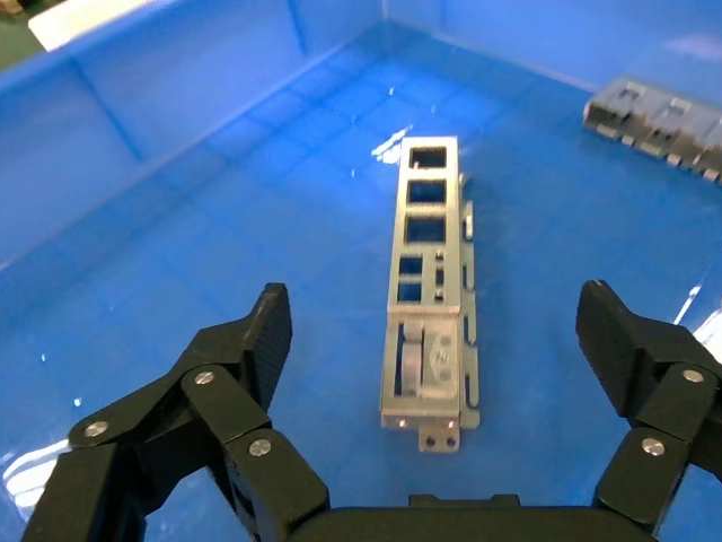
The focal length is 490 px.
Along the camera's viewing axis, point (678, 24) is 8.7 inches out.
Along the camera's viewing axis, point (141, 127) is 10.6 inches out.
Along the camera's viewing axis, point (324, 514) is 2.9 inches out.
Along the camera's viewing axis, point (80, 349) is 8.6 inches out.
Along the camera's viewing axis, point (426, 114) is 11.0 inches out.
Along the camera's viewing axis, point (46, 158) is 9.7 inches out.
